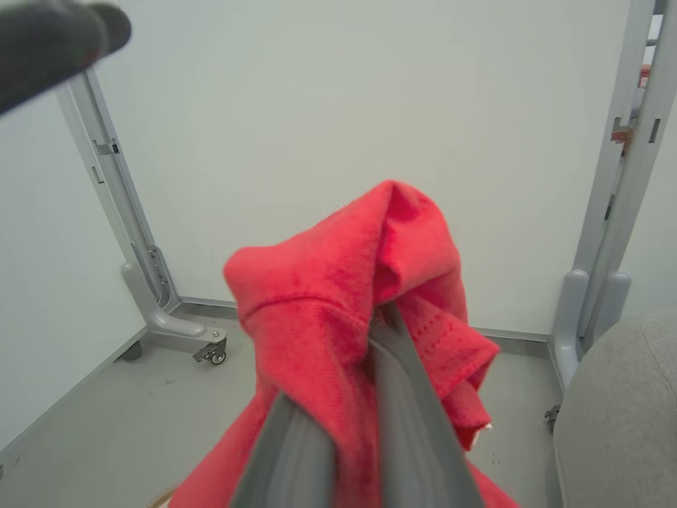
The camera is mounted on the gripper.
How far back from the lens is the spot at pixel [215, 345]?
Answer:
77.9 centimeters
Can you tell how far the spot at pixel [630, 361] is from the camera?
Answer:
32.8 centimeters
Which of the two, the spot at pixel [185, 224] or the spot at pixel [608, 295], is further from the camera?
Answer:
the spot at pixel [185, 224]
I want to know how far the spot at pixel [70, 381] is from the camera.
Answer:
65.5 centimeters
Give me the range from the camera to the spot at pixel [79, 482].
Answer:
58.5 centimeters
